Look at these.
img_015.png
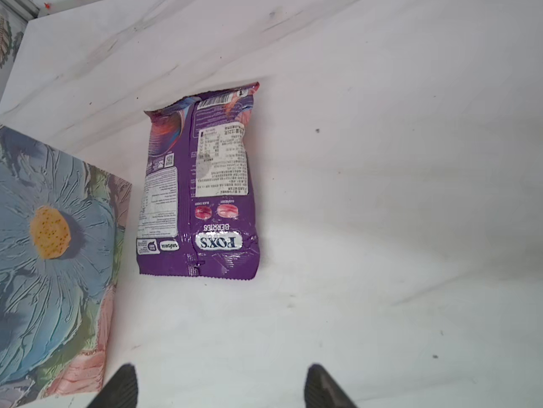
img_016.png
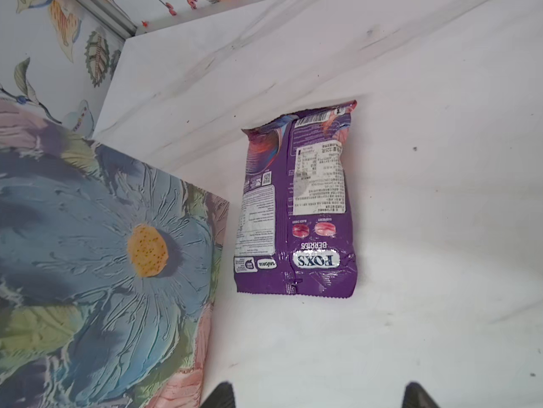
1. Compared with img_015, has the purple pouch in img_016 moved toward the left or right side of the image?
right
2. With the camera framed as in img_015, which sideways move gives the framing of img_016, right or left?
left
